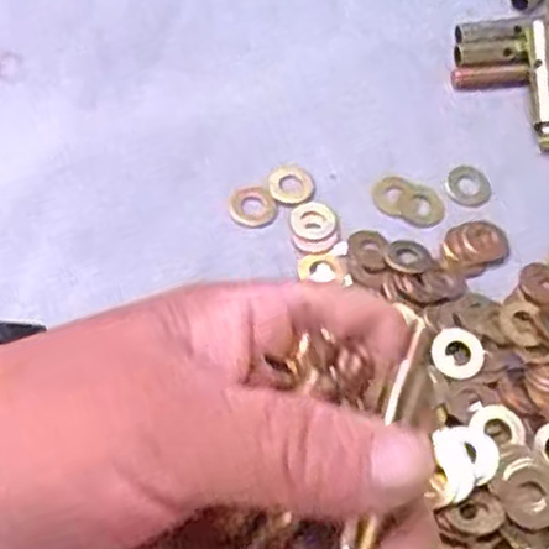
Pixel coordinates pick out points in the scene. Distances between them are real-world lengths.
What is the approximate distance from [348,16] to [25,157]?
0.483 feet

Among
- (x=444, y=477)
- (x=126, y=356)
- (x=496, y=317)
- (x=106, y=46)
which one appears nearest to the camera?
(x=126, y=356)

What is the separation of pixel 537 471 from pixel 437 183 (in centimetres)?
11.1

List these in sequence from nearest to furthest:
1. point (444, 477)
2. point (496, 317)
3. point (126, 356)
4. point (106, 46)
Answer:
1. point (126, 356)
2. point (444, 477)
3. point (496, 317)
4. point (106, 46)

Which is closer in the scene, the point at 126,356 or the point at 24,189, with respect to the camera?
the point at 126,356

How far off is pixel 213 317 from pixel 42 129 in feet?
0.466

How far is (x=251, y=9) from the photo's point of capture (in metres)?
0.366

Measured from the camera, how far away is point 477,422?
0.900ft

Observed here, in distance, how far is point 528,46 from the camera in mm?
349

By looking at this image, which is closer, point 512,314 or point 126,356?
point 126,356

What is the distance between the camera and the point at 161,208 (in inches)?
12.30

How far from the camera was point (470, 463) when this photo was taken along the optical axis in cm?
26.7

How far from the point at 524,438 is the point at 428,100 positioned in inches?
5.55

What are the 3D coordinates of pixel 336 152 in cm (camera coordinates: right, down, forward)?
(2.3, -4.6, 33.2)

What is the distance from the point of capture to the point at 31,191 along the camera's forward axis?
0.309 meters

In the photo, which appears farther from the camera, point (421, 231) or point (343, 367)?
point (421, 231)

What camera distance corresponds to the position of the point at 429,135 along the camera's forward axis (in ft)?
1.121

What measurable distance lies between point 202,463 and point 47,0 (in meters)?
0.230

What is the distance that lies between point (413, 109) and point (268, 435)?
0.193 metres

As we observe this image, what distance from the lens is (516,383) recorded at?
0.942 feet

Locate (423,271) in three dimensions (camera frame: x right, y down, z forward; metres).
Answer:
(0.051, -0.001, 0.307)

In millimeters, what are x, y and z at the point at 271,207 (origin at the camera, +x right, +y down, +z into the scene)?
(-1, -24, 318)

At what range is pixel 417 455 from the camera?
19.6cm
